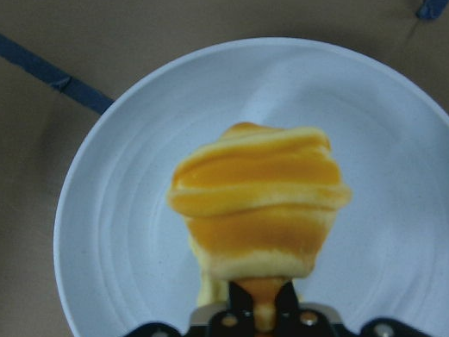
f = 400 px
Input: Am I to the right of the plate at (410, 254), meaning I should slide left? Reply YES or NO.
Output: NO.
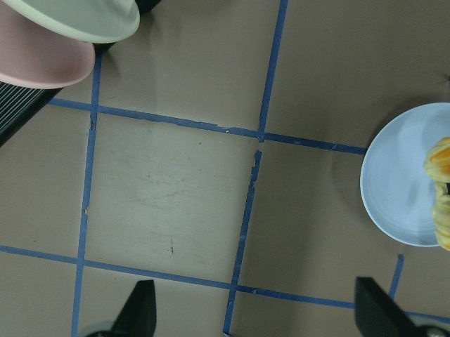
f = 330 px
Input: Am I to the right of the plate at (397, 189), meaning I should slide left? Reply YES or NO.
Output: NO.
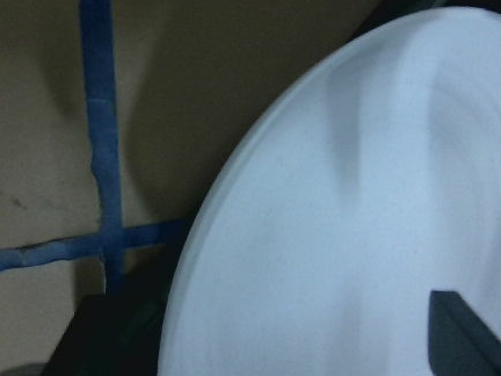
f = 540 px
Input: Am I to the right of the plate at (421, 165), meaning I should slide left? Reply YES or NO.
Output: NO.
